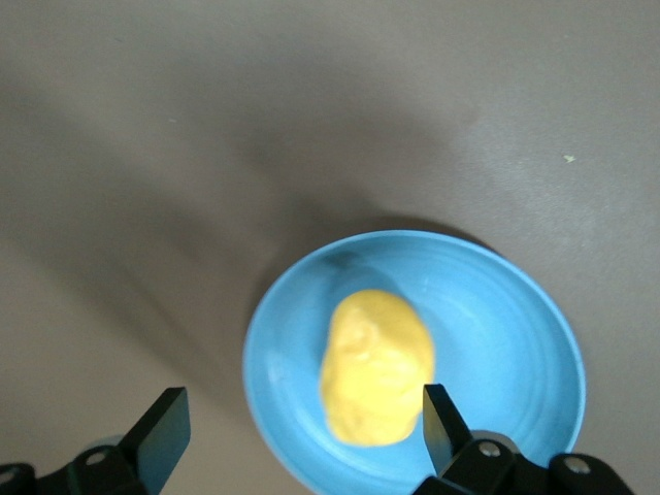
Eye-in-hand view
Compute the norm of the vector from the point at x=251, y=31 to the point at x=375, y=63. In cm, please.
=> I get 7.4cm.
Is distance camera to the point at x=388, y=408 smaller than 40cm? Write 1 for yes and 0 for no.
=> 1
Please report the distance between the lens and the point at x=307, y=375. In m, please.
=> 0.260m, roughly.
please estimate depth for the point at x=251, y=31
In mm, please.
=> Approximately 224mm.
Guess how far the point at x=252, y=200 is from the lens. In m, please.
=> Roughly 0.248m.
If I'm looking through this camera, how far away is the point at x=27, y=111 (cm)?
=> The point at x=27, y=111 sits about 26.8cm away.
